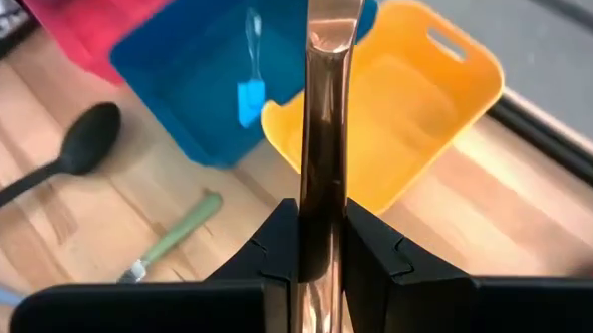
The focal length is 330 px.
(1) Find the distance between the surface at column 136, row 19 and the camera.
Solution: 44.3 cm
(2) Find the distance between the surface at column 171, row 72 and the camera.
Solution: 41.5 cm
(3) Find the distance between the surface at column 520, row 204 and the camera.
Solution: 33.6 cm
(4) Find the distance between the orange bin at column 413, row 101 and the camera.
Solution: 37.2 cm
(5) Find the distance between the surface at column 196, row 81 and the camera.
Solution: 40.9 cm
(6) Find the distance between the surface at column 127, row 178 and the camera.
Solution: 38.5 cm
